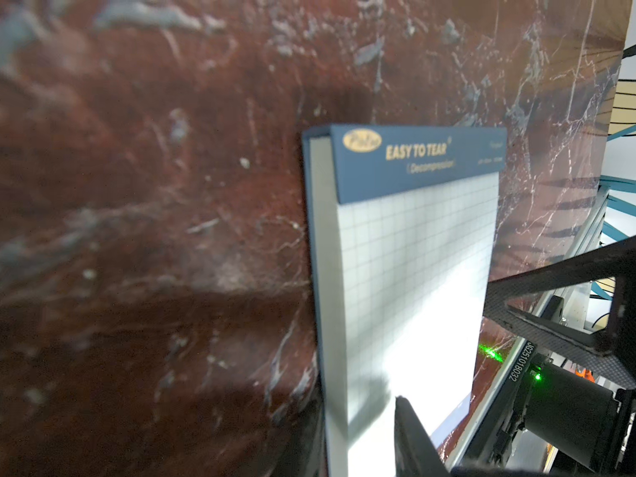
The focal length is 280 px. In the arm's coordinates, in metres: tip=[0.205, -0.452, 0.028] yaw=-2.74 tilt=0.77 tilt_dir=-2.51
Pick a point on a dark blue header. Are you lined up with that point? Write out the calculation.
Dark blue header: pixel (387, 159)
Spot straight below the gripper: (357, 409)
Offset right in the picture: about 0.005 m
Offset up in the picture: about 0.076 m
Picture right, in the arm's axes = (cos(yaw), sin(yaw)) = (cos(-2.74), sin(-2.74)) = (-0.920, -0.391)
Picture up, in the arm's axes = (-sin(yaw), cos(yaw)) = (0.391, -0.920)
Move = offset right * picture right + offset up * picture up = 0.005 * (-0.920, -0.391) + 0.076 * (0.391, -0.920) = (0.025, -0.072) m
Target = tip + move = (0.205, -0.452) + (0.025, -0.072) = (0.230, -0.524) m
Distance to move = sqrt(0.025^2 + (-0.072)^2) = 0.076 m
Lined up (within 0.02 m)? 0.076 >= 0.02, so no
